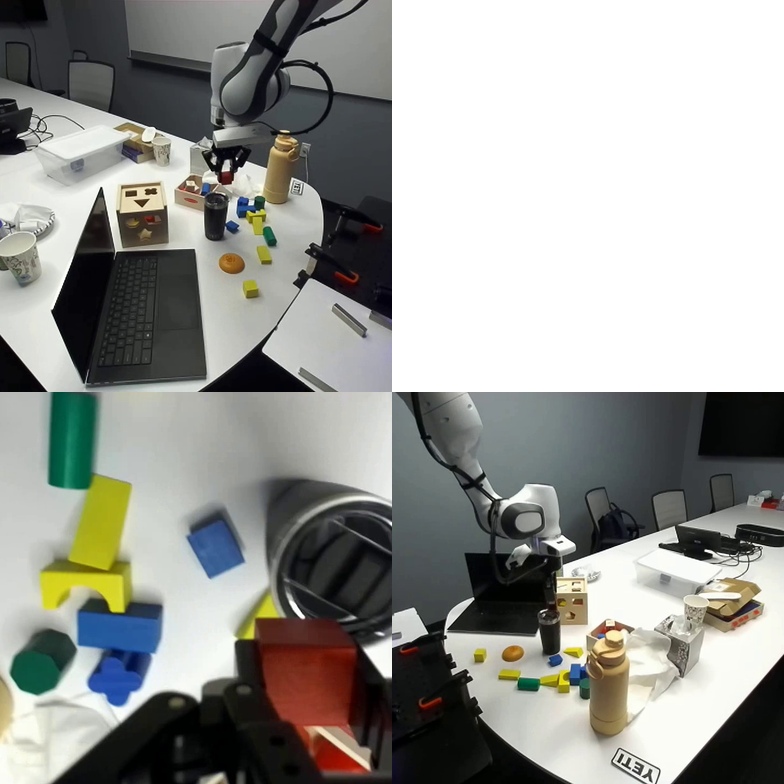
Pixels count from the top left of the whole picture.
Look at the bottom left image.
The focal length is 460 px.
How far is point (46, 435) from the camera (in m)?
0.325
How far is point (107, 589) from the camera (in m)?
0.335
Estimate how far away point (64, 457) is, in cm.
30.7
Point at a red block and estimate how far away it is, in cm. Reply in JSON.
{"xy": [306, 677], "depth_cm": 14.7}
